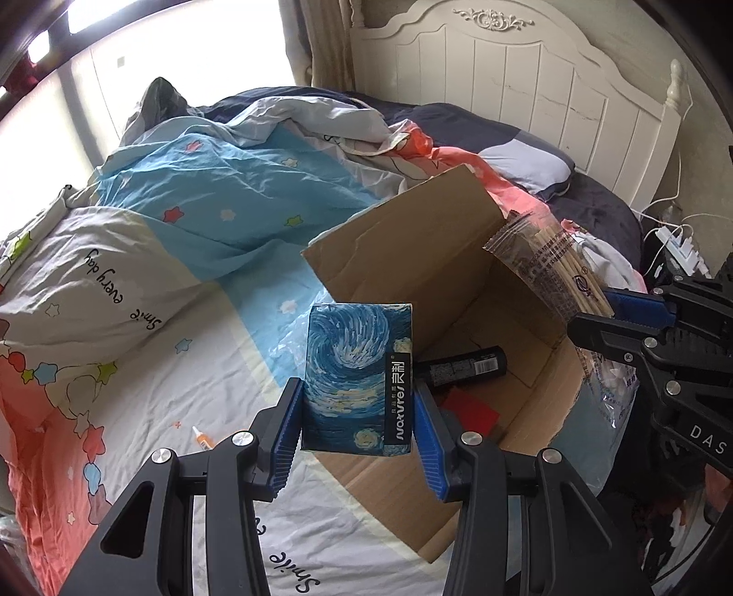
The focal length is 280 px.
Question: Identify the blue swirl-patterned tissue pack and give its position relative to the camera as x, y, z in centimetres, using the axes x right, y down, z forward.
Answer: 0.1, 3.6, 10.6

